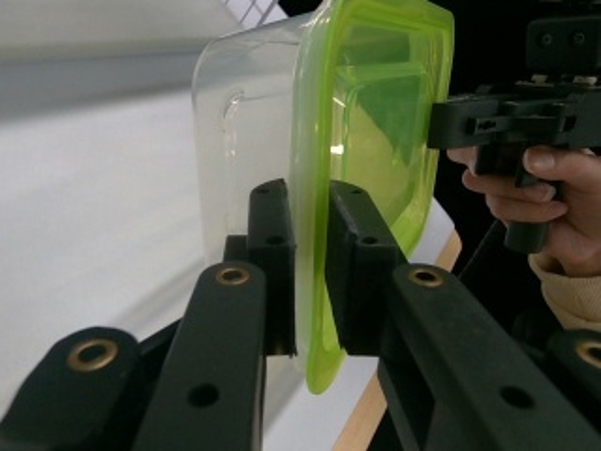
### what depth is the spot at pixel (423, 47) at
18.7 cm

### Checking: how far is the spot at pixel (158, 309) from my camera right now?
22.1 cm

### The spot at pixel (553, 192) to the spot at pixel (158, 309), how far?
24.8 cm

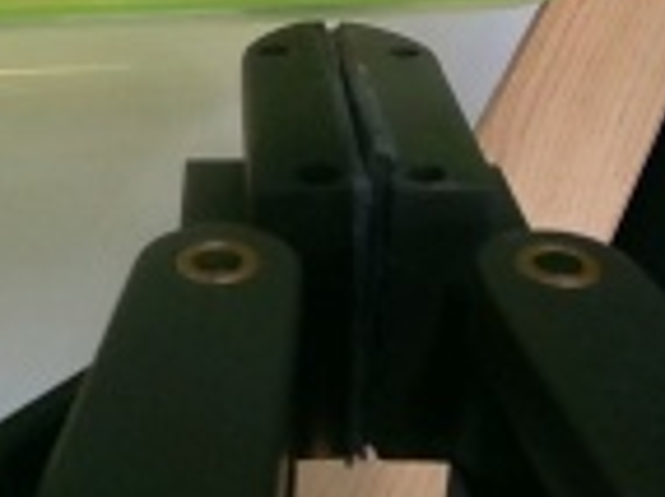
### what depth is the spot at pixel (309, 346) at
8.7 cm

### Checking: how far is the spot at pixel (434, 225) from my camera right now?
8.3 cm

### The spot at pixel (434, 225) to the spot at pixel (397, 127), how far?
1.2 cm

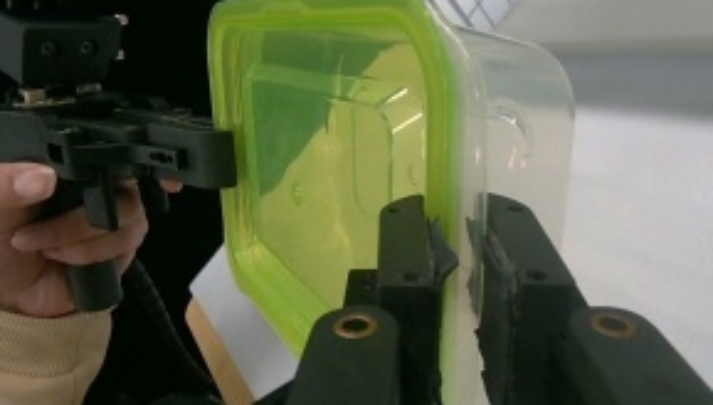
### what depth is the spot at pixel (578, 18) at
34.0 cm

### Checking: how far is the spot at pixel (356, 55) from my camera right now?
16.7 cm

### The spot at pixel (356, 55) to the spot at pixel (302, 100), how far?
3.3 cm

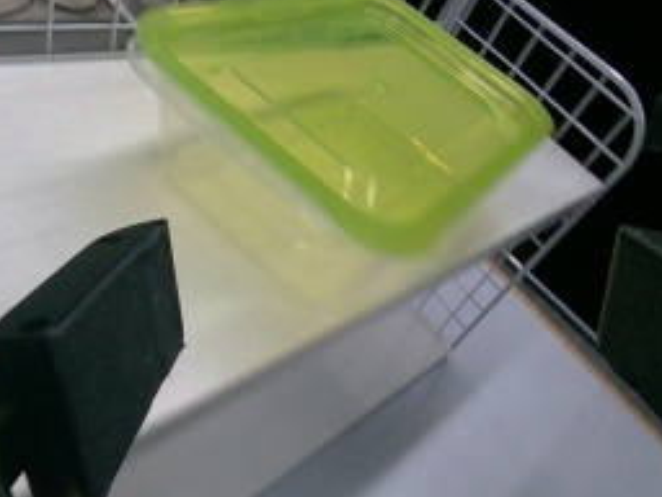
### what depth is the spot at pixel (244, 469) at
34.0 cm

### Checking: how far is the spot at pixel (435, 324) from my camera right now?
49.1 cm

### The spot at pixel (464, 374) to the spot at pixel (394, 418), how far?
8.8 cm

